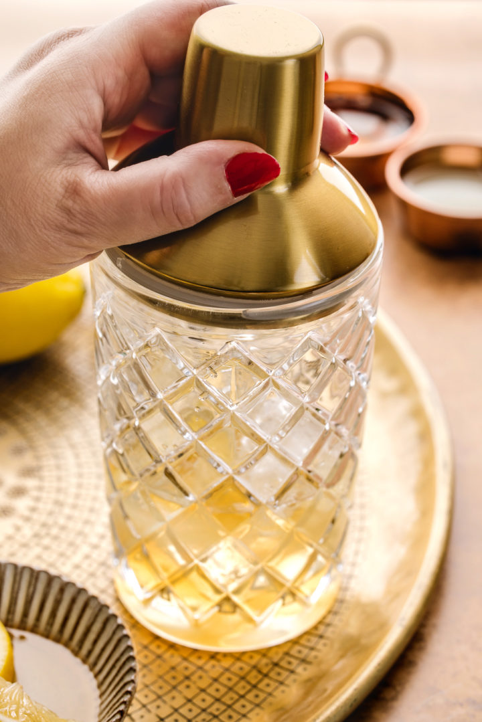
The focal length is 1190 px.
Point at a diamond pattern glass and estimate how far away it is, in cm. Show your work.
Location: (229, 462)
Edges: (223, 646), (241, 317)
Span in pixels = sqrt((241 - 223)^2 + (646 - 317)^2) = 329 px
Actual span: about 11.7 cm
Depth = focal length * actual span / span in pixels = 1190 * 11.7 / 329 = 42.3 cm
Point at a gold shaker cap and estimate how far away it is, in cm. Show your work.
Location: (285, 122)
Edges: (253, 5), (272, 295)
Span in pixels = sqrt((272 - 253)^2 + (295 - 5)^2) = 291 px
Actual span: about 9.1 cm
Depth = focal length * actual span / span in pixels = 1190 * 9.1 / 291 = 37.2 cm
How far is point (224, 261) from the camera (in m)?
0.37
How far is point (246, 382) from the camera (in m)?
0.40
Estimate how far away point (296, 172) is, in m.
0.38
